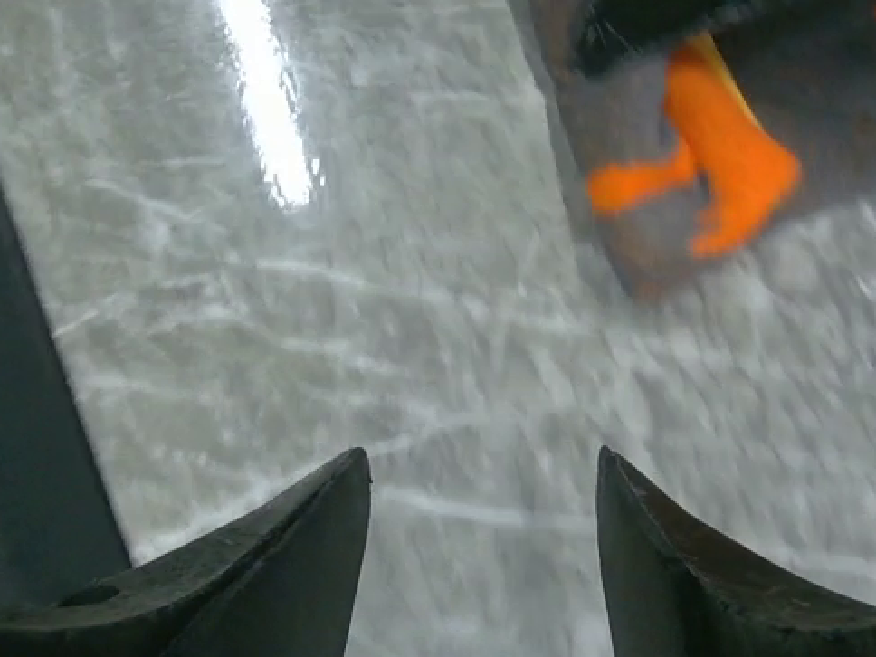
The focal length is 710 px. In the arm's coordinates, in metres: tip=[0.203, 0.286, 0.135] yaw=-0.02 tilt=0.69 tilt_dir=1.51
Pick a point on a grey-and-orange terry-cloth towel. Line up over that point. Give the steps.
Grey-and-orange terry-cloth towel: pixel (770, 120)
Spot straight below the gripper: (483, 369)
Error right in the image ~ 0.103 m
Error up in the image ~ 0.091 m
Image right, in the arm's axes = (cos(yaw), sin(yaw)) = (cos(-0.02), sin(-0.02)) = (1.000, -0.020)
Image up, in the arm's axes = (-sin(yaw), cos(yaw)) = (0.020, 1.000)
Move = error right * image right + error up * image up = 0.103 * (1.000, -0.020) + 0.091 * (0.020, 1.000) = (0.105, 0.089) m
Goal = tip + move = (0.203, 0.286) + (0.105, 0.089) = (0.308, 0.375) m
Length of the move = sqrt(0.105**2 + 0.089**2) = 0.138 m
Lined up before the move (within 0.02 m)? 0.138 >= 0.02, so no
